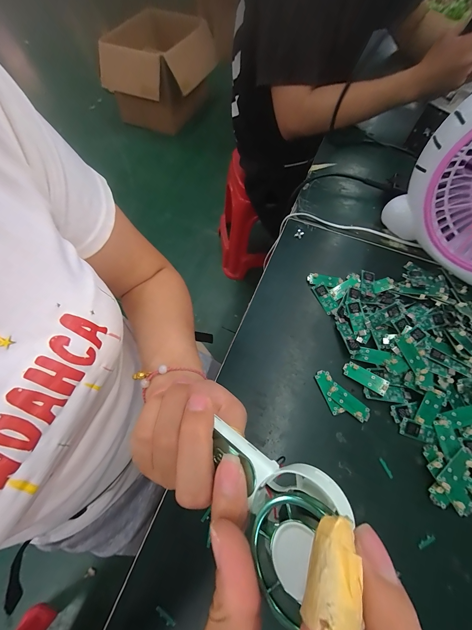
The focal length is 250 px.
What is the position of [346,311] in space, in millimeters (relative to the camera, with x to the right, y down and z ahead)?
(151, -5, 345)

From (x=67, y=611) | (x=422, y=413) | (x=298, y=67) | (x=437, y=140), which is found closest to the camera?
(x=422, y=413)

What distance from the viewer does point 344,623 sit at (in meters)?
0.064

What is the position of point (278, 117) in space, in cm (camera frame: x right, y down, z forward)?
(9.5, -44.4, 56.9)

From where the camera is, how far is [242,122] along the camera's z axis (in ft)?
2.417

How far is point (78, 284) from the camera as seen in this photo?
0.592 feet

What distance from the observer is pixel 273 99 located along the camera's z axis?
0.553m

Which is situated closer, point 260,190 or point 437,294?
point 437,294

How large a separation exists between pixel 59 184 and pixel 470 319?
0.453m

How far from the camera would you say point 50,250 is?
0.166 meters

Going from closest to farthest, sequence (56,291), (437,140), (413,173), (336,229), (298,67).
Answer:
1. (56,291)
2. (437,140)
3. (413,173)
4. (336,229)
5. (298,67)

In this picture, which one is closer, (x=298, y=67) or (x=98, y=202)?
(x=98, y=202)

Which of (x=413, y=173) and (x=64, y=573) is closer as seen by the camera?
(x=413, y=173)

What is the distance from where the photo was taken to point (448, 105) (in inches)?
17.99

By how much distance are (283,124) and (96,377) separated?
2.110 ft

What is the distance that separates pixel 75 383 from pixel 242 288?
1.138 metres

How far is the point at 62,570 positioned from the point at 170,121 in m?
2.167

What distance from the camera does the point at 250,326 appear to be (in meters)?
0.339

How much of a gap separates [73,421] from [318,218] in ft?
1.423

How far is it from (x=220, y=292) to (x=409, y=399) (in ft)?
3.630

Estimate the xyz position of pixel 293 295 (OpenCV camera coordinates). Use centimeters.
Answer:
(8.3, -2.9, 36.6)

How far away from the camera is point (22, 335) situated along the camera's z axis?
0.153 meters

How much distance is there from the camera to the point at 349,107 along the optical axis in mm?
577
